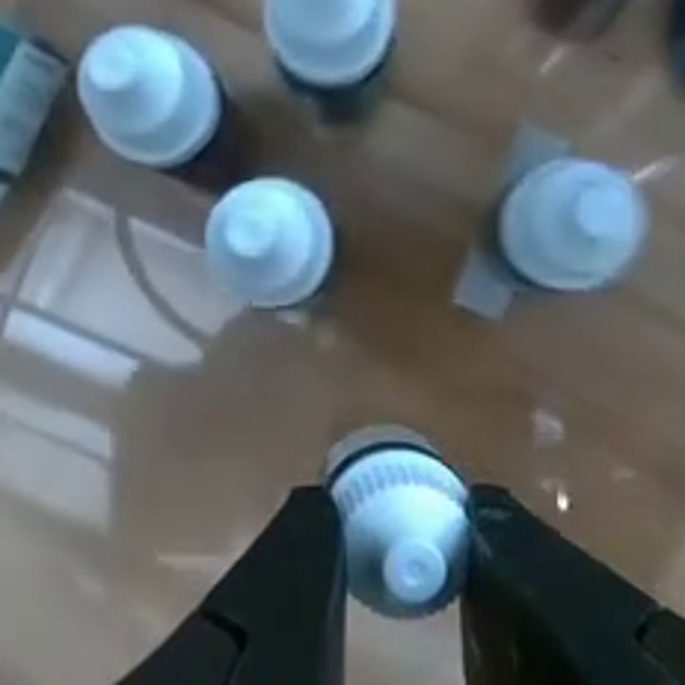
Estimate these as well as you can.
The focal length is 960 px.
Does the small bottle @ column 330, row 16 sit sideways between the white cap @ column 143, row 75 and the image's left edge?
No.

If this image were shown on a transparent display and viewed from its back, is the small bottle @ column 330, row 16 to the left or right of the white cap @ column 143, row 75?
Left.

